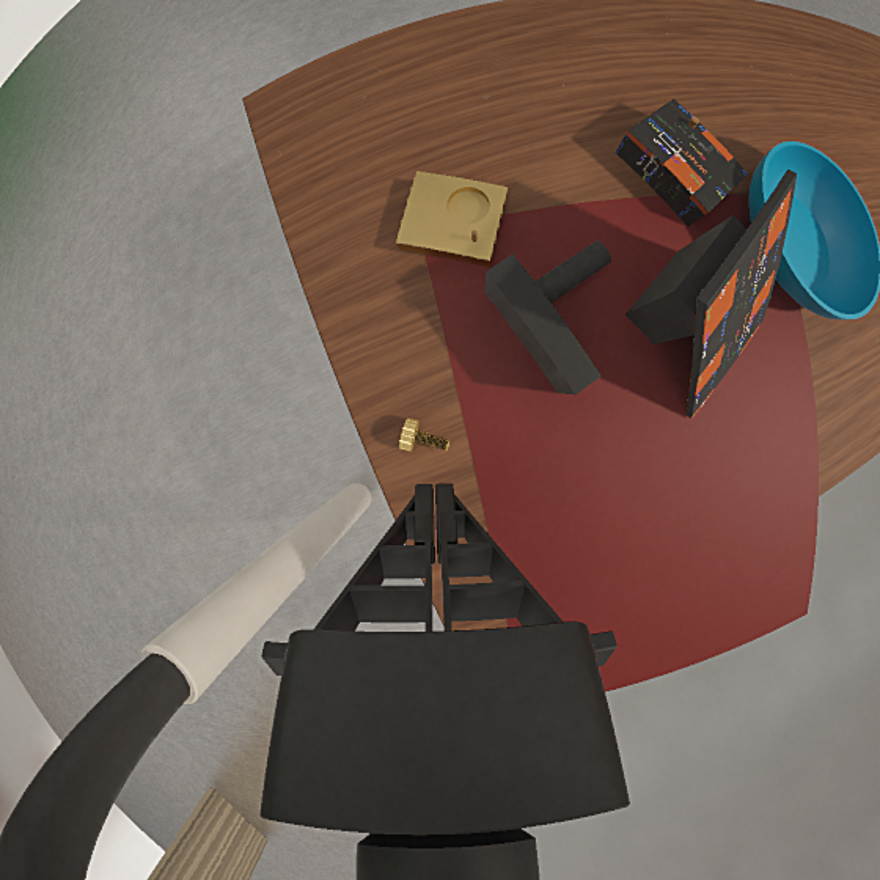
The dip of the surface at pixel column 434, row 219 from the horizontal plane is 0°.
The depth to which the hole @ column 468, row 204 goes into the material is 0.7 cm.
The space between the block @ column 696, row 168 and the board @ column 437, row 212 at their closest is 11.1 cm.
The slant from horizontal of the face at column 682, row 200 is 90°.
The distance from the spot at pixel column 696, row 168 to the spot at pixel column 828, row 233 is 19.0 cm.
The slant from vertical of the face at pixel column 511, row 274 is 90°.
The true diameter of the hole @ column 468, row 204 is 3.2 cm.
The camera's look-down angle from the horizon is 81°.
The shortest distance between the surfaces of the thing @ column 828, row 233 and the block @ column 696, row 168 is 0.6 cm.
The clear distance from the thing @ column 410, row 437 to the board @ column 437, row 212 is 12.7 cm.
